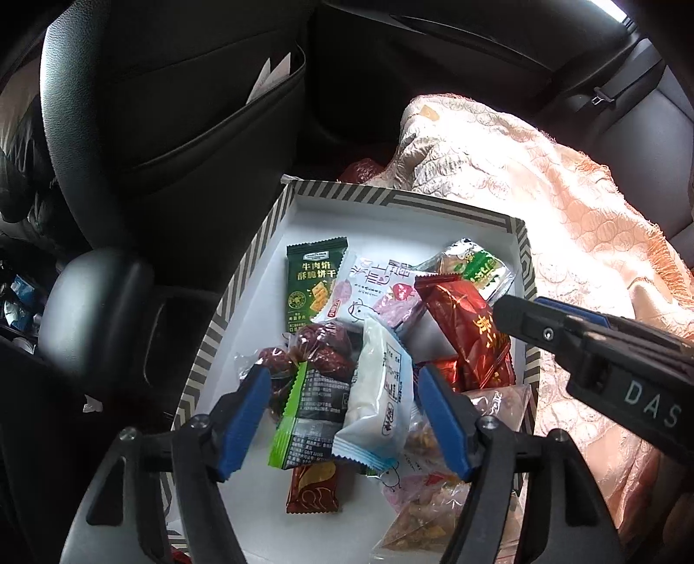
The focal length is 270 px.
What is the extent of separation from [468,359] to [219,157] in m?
0.25

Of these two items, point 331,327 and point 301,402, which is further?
point 331,327

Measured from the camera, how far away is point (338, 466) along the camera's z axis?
0.15m

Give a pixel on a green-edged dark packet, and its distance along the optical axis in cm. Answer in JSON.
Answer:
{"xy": [304, 412], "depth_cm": 12.9}

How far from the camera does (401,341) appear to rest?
168 mm

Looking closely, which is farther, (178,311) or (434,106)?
(434,106)

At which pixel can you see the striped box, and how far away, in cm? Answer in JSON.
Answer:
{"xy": [407, 200], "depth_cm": 21.9}

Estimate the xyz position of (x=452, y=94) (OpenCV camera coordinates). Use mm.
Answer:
(239, -445, 418)

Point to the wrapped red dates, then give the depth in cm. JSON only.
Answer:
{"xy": [312, 351], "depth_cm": 15.0}

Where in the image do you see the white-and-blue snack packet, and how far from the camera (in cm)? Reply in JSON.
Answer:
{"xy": [379, 401], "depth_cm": 11.4}

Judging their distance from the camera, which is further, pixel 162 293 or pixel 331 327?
pixel 162 293

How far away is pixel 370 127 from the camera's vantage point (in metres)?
0.59

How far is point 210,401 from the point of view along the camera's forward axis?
0.560 feet

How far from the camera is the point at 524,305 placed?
10.0 cm

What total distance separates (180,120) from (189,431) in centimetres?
21.0

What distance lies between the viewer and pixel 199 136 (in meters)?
0.16

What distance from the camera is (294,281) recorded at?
0.679 ft

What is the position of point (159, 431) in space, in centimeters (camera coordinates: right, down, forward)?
(-14.6, 10.6, 15.4)

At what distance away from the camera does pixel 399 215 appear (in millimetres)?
230

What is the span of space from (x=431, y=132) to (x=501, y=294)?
29.1 centimetres

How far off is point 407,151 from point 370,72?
1.106ft
